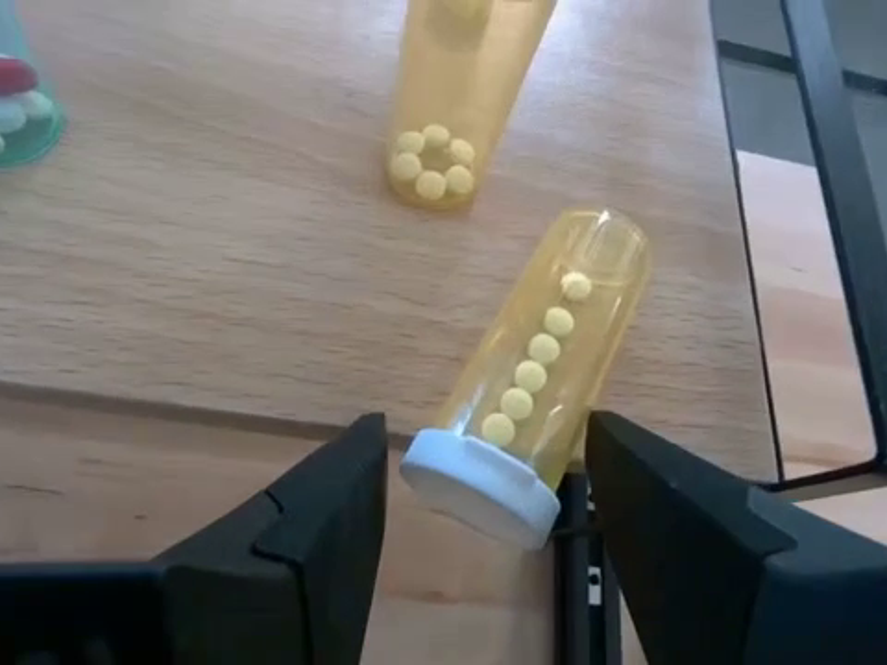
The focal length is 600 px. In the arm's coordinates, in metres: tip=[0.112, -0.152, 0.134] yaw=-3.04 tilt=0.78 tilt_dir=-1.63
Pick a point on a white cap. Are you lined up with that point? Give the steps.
White cap: pixel (472, 481)
Going straight down, the gripper lands at: (498, 435)
Offset right in the image: about -0.007 m
Offset up in the image: about -0.010 m
Image right, in the arm's axes = (cos(yaw), sin(yaw)) = (cos(-3.04), sin(-3.04)) = (-0.995, -0.101)
Image up, in the arm's axes = (-sin(yaw), cos(yaw)) = (0.101, -0.995)
Move = offset right * image right + offset up * image up = -0.007 * (-0.995, -0.101) + (-0.010) * (0.101, -0.995) = (0.006, 0.011) m
New position = tip + move = (0.112, -0.152) + (0.006, 0.011) = (0.118, -0.141) m
Length of the move = sqrt(0.006^2 + 0.011^2) = 0.013 m
Lined up (within 0.02 m)? 0.013 < 0.02, so yes
